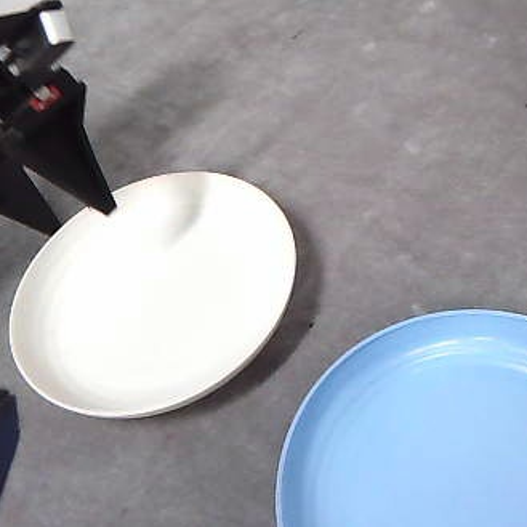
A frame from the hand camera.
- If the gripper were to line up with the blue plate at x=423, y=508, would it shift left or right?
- right
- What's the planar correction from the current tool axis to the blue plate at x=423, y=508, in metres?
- right: 0.071 m, down: 0.188 m
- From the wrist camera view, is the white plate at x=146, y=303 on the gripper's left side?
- yes
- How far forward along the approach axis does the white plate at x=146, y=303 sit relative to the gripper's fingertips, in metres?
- 0.338 m
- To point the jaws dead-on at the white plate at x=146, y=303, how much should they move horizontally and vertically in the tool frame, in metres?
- left: 0.092 m, down: 0.148 m
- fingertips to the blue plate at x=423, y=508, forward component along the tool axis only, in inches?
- 7.4 in
